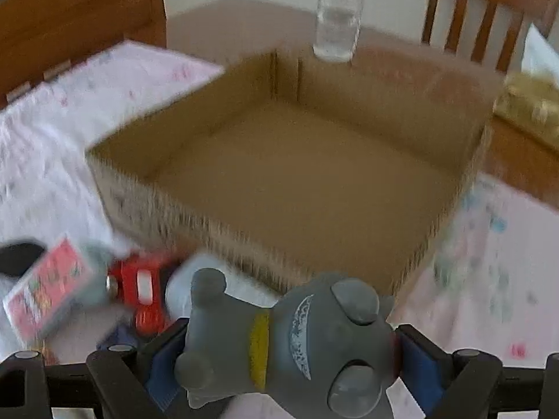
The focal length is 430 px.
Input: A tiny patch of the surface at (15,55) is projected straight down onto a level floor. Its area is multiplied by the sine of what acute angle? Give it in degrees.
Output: 13°.
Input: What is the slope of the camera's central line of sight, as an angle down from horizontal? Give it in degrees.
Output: 45°.
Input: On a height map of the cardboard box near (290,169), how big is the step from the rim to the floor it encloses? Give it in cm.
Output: 6.6 centimeters.
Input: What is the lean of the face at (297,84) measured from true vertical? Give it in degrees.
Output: 4°.
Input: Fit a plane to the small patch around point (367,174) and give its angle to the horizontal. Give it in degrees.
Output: 0°.
